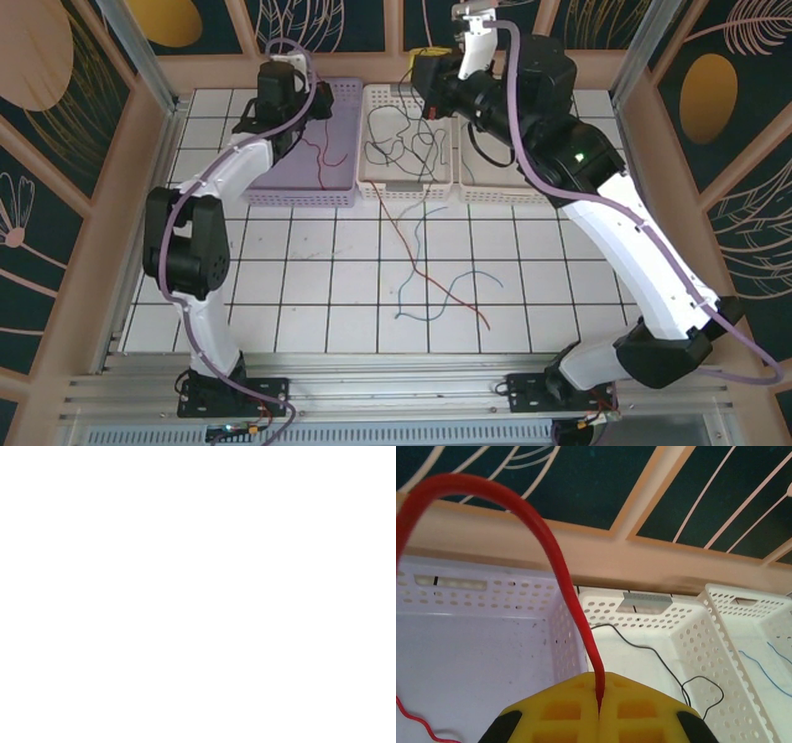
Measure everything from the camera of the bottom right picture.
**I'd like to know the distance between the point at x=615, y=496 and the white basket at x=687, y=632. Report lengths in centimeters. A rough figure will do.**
~24 cm

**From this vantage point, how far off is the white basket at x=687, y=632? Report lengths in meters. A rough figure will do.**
~0.39 m

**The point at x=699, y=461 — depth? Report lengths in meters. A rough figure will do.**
~0.27 m

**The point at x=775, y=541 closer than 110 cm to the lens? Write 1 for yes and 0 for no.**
1

